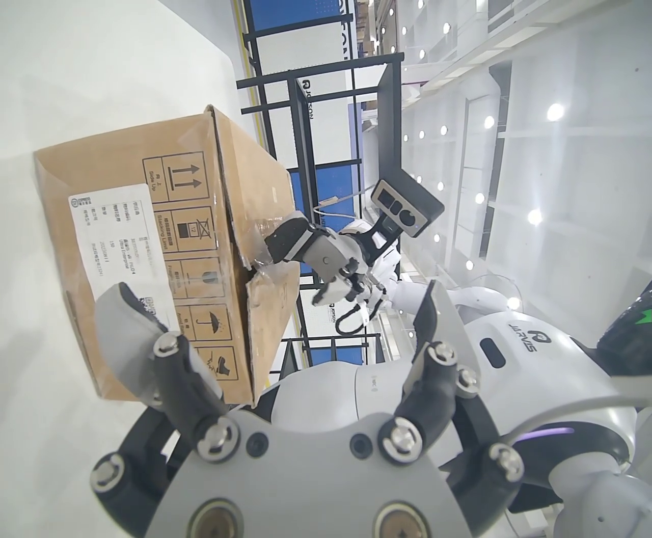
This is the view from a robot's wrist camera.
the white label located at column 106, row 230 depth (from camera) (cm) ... 18
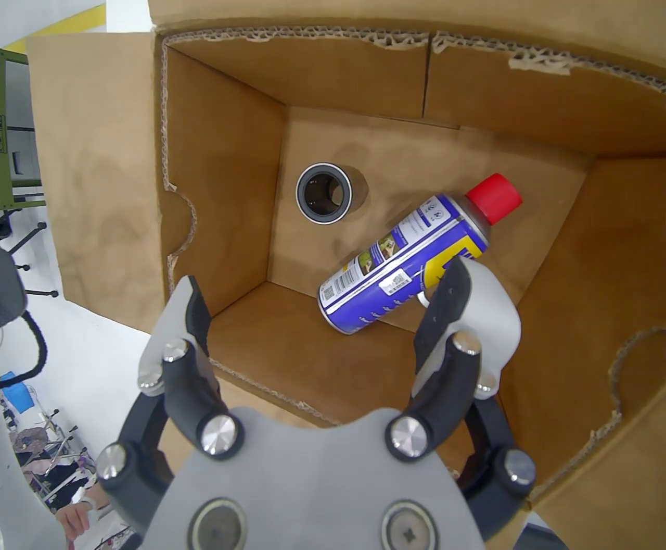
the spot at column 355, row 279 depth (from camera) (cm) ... 24
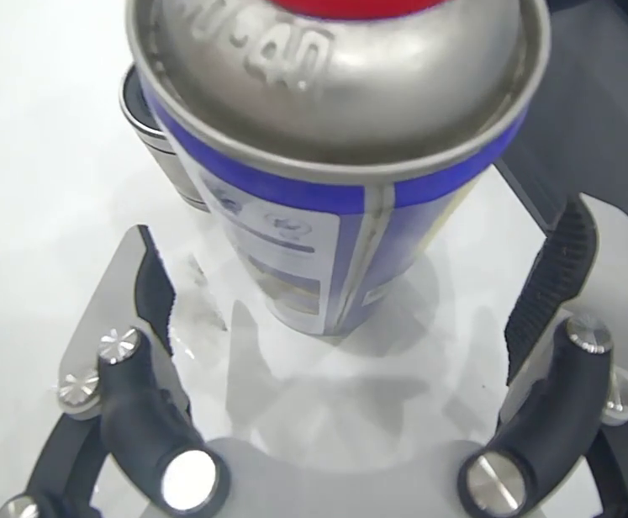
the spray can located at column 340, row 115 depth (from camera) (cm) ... 5
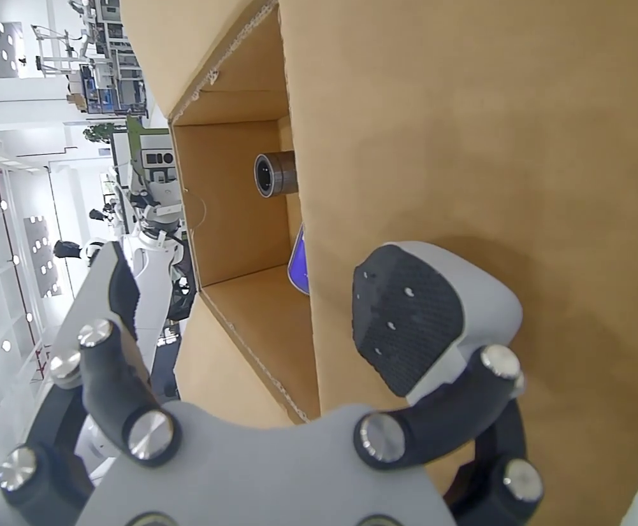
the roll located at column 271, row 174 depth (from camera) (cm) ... 32
